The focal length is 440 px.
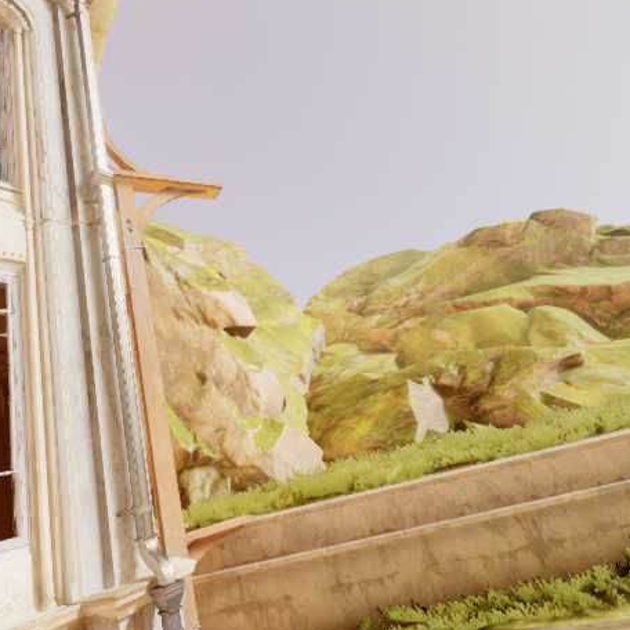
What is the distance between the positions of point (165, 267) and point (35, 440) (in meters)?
7.73

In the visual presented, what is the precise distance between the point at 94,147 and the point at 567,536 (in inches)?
307

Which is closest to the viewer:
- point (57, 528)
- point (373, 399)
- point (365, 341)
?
point (57, 528)

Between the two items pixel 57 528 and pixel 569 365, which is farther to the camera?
pixel 569 365

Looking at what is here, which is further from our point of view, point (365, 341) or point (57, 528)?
point (365, 341)

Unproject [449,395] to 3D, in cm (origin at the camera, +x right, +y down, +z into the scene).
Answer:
(308, 186, 1089)

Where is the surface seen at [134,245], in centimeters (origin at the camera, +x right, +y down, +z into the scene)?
(-253, -98, 586)

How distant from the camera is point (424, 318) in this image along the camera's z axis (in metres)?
16.7

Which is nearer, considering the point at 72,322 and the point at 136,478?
the point at 136,478

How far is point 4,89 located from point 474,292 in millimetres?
16240

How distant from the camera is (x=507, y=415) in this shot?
9982 millimetres

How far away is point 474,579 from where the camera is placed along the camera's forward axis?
6.09 meters

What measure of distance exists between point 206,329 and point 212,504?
13.6 ft

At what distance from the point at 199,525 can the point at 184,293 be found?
575 centimetres

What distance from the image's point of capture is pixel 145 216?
619 centimetres

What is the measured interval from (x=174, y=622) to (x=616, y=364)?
10355mm

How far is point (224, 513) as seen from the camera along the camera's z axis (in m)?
6.72

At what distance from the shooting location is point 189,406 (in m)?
9.34

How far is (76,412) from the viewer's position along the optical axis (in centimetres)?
428

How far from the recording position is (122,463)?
4.39 meters

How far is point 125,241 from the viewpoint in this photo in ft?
19.0

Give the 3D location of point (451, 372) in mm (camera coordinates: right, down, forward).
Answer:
(3163, 1330, 11058)

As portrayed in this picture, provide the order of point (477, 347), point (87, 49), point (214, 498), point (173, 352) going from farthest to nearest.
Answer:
point (477, 347), point (173, 352), point (214, 498), point (87, 49)
